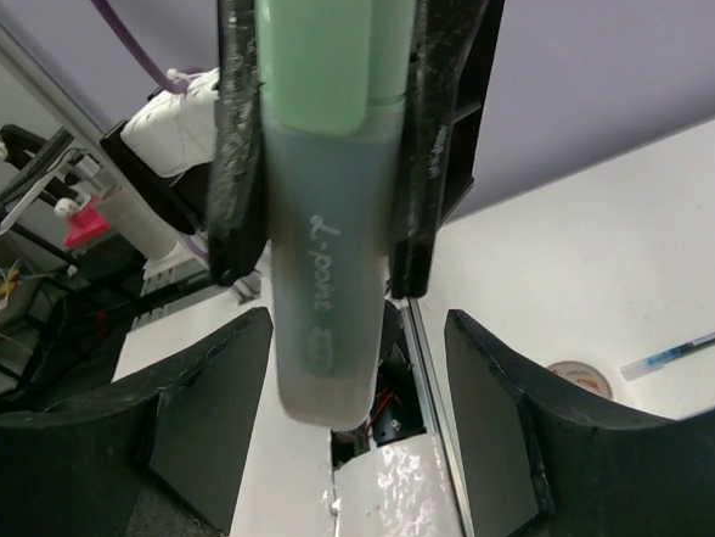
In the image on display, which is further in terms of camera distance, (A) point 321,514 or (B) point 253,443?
(B) point 253,443

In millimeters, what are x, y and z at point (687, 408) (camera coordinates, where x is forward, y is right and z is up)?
(490, 349, -148)

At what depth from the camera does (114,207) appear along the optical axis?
1045 mm

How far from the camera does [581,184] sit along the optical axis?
751mm

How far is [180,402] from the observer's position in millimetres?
85

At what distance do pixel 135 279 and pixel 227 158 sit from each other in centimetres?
175.0

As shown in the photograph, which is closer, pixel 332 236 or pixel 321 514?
pixel 332 236

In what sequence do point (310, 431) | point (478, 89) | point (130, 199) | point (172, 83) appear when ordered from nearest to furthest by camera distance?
1. point (478, 89)
2. point (172, 83)
3. point (310, 431)
4. point (130, 199)

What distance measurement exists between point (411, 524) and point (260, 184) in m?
0.54

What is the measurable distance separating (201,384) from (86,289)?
2897 mm

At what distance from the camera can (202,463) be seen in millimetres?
95

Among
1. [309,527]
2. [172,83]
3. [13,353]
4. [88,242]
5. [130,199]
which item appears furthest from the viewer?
[13,353]

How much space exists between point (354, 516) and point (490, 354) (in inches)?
21.34

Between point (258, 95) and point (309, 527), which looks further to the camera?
point (309, 527)

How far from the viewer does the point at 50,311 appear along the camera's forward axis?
265.1 centimetres

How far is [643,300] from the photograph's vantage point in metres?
0.58

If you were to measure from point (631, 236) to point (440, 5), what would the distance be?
0.67 meters

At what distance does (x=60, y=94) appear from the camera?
624 millimetres

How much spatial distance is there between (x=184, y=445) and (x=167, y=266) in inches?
43.66

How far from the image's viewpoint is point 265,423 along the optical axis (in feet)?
2.36

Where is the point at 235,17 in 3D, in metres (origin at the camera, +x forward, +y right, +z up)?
(0.093, -0.024, 0.049)

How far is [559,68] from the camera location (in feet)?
2.27

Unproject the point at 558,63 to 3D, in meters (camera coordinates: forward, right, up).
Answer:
(0.686, 0.299, 0.303)
